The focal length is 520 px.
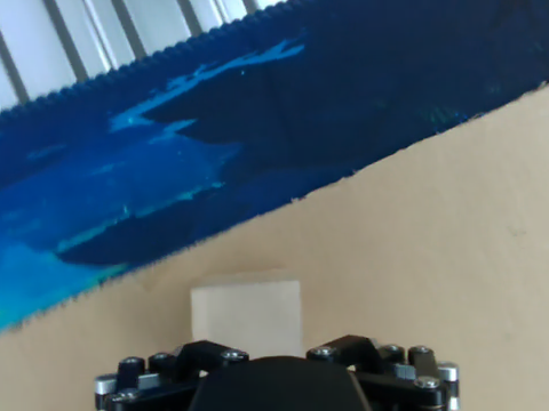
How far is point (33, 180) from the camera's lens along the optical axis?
1.141ft

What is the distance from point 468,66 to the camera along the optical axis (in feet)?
1.19

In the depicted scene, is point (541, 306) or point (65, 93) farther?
point (541, 306)

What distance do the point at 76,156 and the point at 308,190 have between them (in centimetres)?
15.8

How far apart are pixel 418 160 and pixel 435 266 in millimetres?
76

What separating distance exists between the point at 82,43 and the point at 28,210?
117 millimetres

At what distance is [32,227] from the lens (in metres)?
0.35

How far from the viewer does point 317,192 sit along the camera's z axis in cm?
35.7

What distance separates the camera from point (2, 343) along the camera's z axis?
349mm

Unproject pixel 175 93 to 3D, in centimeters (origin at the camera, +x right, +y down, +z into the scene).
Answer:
(-6.7, -7.6, 35.0)

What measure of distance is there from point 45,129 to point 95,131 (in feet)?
0.11

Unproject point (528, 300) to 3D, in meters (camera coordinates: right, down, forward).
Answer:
(0.182, 0.068, 0.368)

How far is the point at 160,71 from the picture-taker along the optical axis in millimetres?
349

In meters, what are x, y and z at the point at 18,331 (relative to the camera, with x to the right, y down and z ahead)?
(-0.171, 0.085, 0.349)

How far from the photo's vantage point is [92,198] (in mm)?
350

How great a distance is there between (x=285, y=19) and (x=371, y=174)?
0.12m

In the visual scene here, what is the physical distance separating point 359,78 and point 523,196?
5.63 inches

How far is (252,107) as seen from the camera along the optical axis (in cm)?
35.3

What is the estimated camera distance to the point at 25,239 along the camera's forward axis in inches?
13.74
